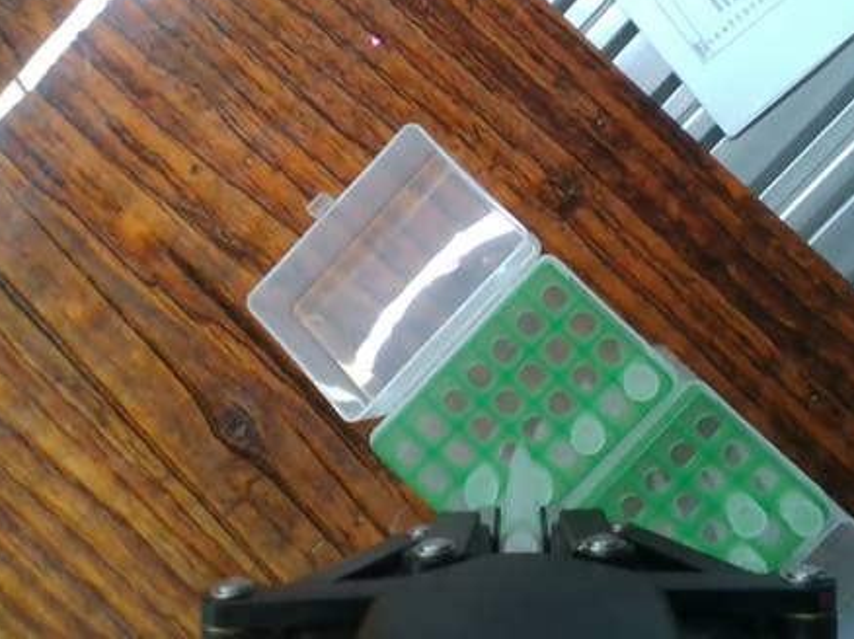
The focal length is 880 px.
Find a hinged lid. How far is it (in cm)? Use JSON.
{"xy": [410, 256], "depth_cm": 49.8}
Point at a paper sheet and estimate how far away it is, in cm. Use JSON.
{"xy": [745, 4], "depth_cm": 51.5}
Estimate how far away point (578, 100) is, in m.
0.52
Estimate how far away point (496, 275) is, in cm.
40.6
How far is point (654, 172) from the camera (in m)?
0.52
